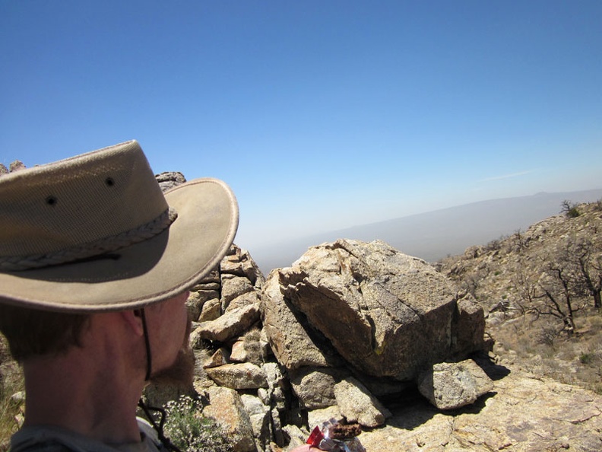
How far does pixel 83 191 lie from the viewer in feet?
4.01

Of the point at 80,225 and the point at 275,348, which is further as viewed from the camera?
the point at 275,348

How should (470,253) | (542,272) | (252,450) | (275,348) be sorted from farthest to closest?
(470,253)
(542,272)
(275,348)
(252,450)

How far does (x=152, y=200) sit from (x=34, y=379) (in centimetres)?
73

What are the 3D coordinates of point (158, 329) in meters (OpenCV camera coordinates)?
(-0.57, 0.41, 1.38)

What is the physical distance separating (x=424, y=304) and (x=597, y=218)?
101 feet

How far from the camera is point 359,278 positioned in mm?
7871

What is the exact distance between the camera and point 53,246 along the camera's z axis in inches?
45.9

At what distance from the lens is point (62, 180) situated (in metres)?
1.19

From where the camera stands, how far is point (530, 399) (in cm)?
636

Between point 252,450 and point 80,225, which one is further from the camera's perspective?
point 252,450

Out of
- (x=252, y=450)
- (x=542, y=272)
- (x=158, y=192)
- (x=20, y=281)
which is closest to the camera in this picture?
(x=20, y=281)

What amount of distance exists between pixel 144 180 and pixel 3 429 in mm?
5267

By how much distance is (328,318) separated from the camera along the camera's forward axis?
756cm

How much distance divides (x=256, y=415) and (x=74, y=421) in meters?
5.93

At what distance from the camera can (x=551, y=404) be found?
241 inches

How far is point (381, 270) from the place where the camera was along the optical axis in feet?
26.3

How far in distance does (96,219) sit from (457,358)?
27.0 feet

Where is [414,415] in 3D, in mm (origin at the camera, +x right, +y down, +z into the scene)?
(2177, 3619, 6648)

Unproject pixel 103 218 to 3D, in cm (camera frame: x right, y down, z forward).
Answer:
(-71, -3, 125)

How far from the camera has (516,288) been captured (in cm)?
2466

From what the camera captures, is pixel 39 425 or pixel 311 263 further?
pixel 311 263

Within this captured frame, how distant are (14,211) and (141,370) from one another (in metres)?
0.73
